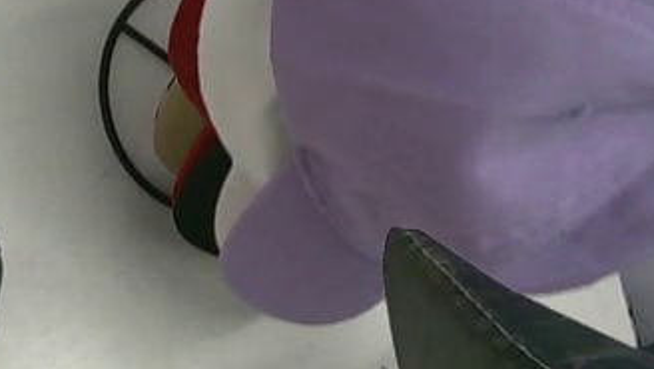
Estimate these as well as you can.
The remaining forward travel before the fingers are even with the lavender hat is 2.8 in.
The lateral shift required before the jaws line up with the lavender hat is 3.4 in to the right.
